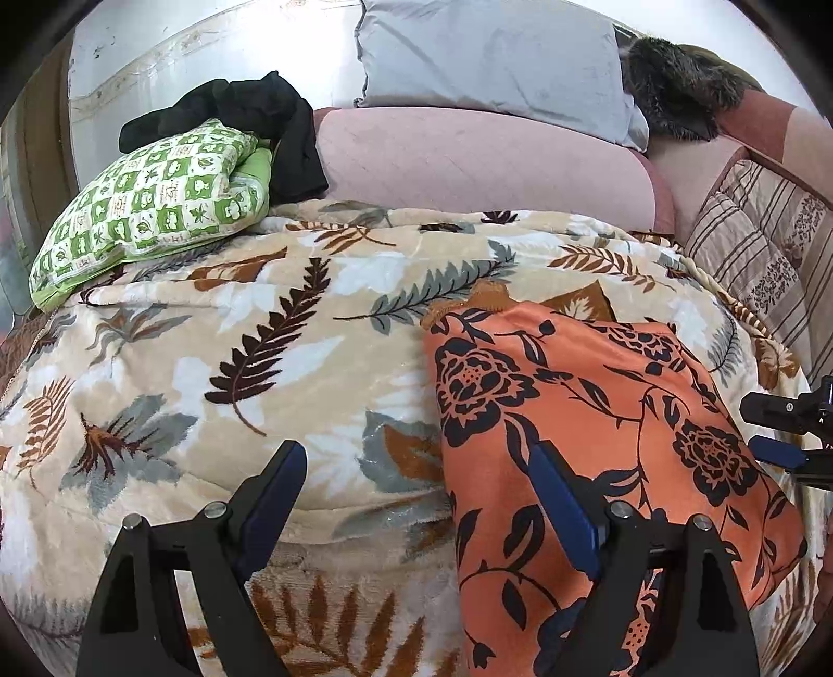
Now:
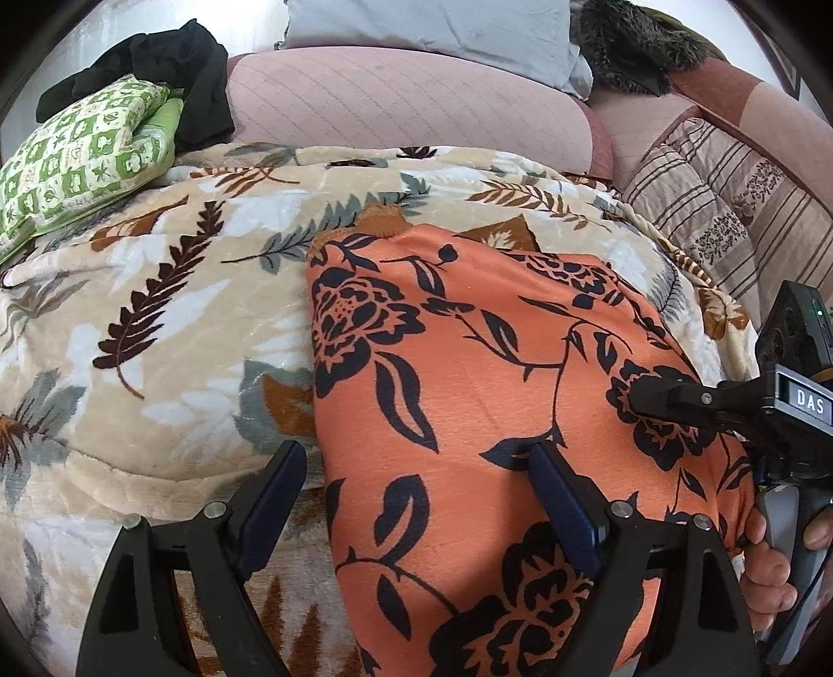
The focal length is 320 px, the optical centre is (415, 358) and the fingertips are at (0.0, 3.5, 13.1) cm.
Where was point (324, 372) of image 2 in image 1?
[458, 426]
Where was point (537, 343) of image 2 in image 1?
[622, 403]
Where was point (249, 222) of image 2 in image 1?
[356, 282]
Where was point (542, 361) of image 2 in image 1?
[627, 416]
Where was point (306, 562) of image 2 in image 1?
[420, 581]
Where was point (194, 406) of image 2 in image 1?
[320, 447]
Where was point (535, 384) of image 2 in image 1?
[623, 433]
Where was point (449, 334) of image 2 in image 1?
[558, 397]
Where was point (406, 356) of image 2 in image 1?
[528, 415]
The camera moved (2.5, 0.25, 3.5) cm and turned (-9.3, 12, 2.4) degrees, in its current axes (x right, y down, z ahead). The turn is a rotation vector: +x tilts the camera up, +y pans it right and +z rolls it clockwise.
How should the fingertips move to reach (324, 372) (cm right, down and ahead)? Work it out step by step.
Same point in image 1: (458, 426)
Lens distortion: small
Corrected for the turn = (458, 426) rotated by (9.3, -12, -2.4) degrees = (392, 372)
Parallax in x = 392 - 324 = 68 px
Pixels from centre = 392 - 415 = -23 px
Depth = (focal length * move right - pixels from centre * move ahead) / parallax = (320 * 2.5 - (-23) * 3.5) / 68 = (800 - (-80.5)) / 68 = 880.5 / 68 = 12.9 cm
Right of the camera = (x - centre x) * depth / focal length = (324 - 415) * 12.9 / 320 = -3.7 cm
Down from the camera = (y - centre y) * depth / focal length = (372 - 358) * 12.9 / 320 = 0.6 cm
Offset = (right, down, depth) - fingertips = (-3.7, 0.6, 12.9) - (0.0, 3.5, 13.1) = (-3.7, -2.9, -0.2) cm
Between the fingers? no
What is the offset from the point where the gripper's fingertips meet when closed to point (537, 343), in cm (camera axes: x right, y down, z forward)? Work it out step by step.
Same point in image 1: (622, 403)
Lens distortion: too large to triangulate
Depth by eye ≈ 13.1 cm
Right of the camera ≈ 5.3 cm
Down from the camera ≈ -0.6 cm
Offset = (right, down, depth) - fingertips = (5.3, -0.6, 13.1) - (0.0, 3.5, 13.1) = (5.3, -4.1, 0.0) cm
Between the fingers? no
